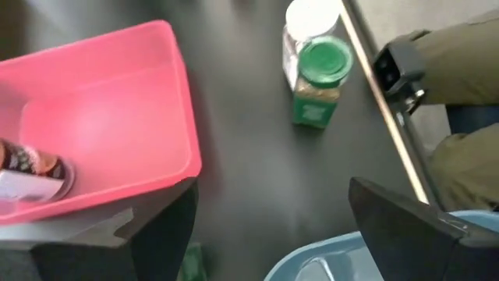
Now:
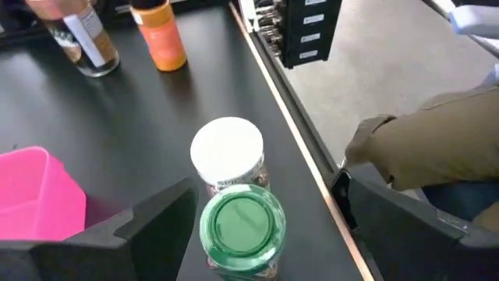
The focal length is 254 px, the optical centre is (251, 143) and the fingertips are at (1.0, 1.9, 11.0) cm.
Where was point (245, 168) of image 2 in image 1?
[323, 28]
